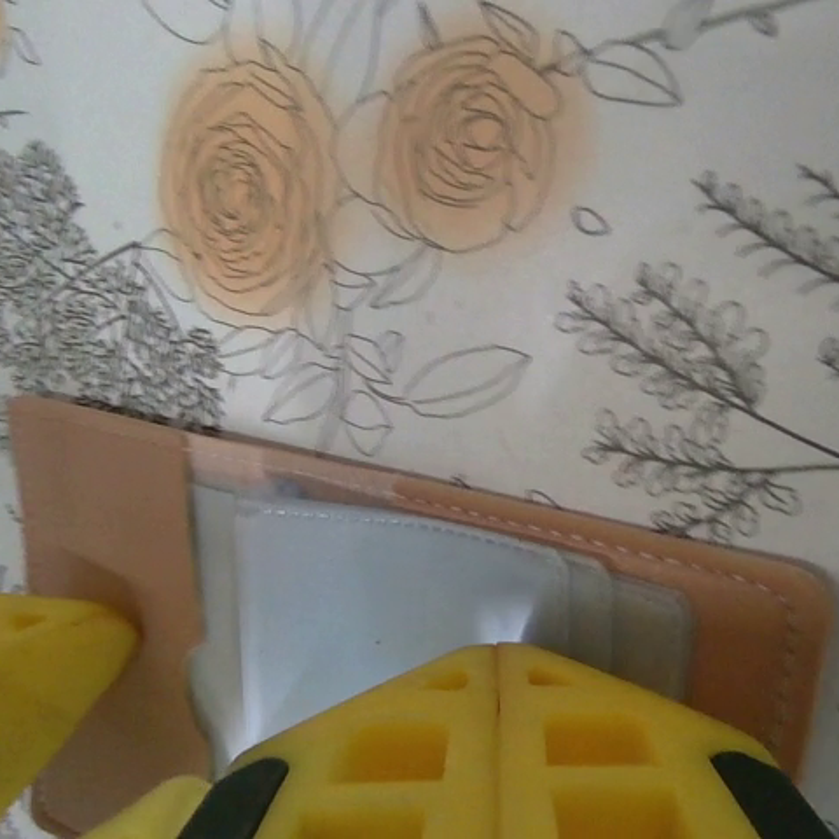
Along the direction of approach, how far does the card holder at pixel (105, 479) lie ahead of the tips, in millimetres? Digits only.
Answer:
52
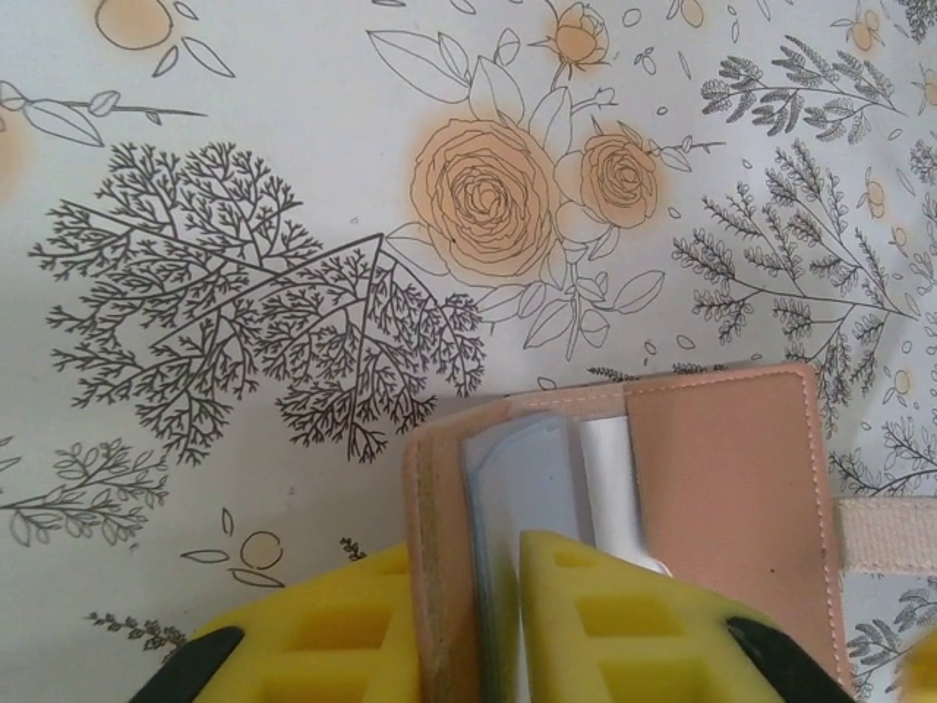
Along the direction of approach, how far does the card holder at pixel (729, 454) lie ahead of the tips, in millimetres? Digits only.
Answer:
39
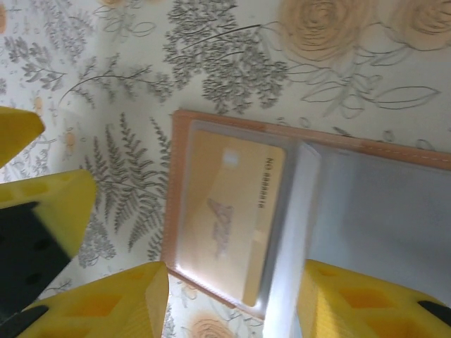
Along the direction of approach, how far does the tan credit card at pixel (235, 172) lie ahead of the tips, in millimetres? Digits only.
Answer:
65
